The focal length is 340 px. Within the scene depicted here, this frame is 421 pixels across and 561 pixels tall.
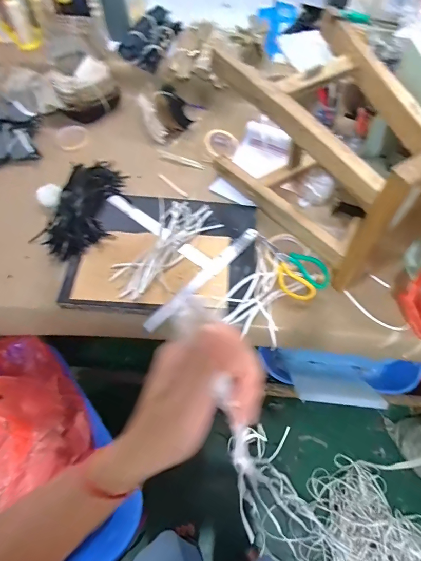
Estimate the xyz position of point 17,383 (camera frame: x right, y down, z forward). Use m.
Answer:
(-0.465, 0.252, 0.834)

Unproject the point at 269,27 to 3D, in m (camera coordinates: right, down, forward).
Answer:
(0.182, -0.753, 1.103)

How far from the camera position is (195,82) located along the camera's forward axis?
100.9 cm

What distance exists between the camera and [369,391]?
1.18 meters

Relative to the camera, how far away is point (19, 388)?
2.750 ft

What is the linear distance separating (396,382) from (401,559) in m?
0.55

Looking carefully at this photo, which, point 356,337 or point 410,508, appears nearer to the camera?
point 356,337

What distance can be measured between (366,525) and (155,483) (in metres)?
0.69

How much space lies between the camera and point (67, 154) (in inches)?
38.88

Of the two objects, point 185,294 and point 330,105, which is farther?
point 330,105

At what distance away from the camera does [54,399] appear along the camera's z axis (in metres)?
0.88

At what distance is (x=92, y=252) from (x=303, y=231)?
1.550ft

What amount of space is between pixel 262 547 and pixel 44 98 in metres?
1.44

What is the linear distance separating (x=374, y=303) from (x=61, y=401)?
812mm

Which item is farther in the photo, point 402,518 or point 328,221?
point 402,518

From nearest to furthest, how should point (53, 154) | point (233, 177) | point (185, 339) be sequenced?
point (185, 339), point (233, 177), point (53, 154)

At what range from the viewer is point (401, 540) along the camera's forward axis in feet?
3.31

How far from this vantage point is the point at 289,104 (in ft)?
1.99

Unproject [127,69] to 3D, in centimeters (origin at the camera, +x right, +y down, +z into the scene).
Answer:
(-22.5, -57.5, 101.4)

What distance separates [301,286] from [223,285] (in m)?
0.17

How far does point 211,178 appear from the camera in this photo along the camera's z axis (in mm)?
911

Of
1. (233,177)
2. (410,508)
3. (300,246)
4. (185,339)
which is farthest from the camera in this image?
(410,508)

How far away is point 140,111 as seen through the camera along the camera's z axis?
0.98 metres
